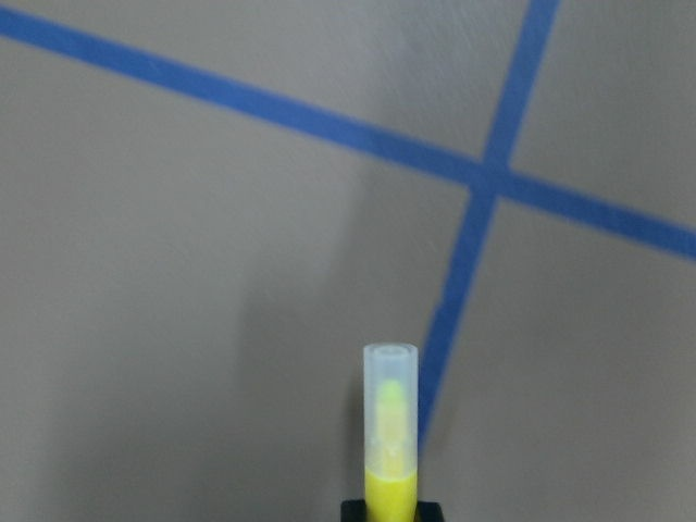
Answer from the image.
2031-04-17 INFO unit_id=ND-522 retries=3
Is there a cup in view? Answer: No, there is no cup in view.
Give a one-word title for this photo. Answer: Grip
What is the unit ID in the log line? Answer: ND-522
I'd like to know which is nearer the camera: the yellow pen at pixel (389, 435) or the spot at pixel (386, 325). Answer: The yellow pen at pixel (389, 435)
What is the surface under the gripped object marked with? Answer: Crossing blue lines
